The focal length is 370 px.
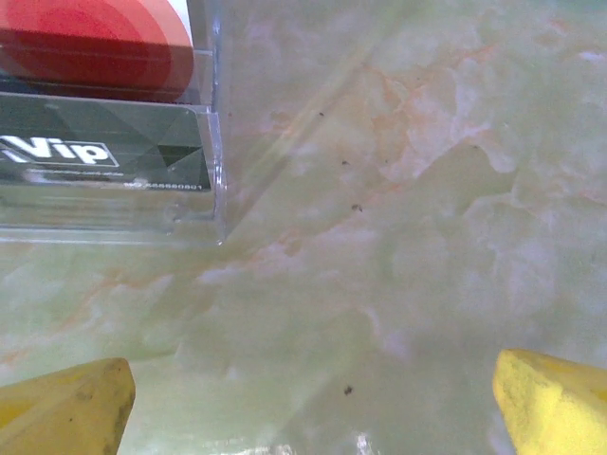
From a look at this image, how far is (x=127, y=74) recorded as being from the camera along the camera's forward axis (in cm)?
10.1

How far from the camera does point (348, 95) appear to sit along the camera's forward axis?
0.157 m

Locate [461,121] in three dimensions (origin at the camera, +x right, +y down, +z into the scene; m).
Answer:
(0.069, -0.047, 0.164)

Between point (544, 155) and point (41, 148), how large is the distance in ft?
0.650

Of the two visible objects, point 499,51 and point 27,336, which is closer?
point 27,336

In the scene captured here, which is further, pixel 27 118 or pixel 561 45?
pixel 561 45

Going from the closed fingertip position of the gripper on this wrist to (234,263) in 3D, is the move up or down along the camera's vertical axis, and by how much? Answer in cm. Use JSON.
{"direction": "up", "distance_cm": 2.3}

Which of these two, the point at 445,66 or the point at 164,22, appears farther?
the point at 445,66

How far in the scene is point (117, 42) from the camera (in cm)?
9.2

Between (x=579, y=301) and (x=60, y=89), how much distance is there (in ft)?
0.700

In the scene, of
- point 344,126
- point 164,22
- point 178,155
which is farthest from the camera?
point 344,126

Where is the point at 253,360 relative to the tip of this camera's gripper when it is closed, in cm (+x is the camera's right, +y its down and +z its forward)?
(-2.1, 1.3, 4.6)

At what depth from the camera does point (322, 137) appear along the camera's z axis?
0.153m

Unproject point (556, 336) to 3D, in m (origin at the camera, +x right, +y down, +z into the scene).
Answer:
(0.109, 0.047, 0.159)

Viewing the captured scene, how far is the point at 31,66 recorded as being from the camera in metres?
0.096

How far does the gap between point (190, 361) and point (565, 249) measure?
167mm

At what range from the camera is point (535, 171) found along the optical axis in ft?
0.549

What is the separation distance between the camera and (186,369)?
13.5 centimetres

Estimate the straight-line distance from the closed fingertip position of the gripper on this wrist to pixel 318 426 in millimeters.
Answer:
61

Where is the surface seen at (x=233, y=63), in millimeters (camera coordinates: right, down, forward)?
(-30, -67, 150)

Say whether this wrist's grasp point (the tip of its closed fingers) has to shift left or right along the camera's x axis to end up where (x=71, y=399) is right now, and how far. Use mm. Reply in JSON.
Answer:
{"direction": "left", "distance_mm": 48}

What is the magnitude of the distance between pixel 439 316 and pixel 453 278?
1.7cm

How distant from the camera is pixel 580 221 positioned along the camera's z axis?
0.551 feet

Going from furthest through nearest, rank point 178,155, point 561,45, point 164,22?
point 561,45 > point 178,155 > point 164,22

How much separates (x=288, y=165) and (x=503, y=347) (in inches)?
4.64

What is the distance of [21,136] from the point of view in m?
0.100

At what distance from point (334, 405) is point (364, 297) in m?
0.043
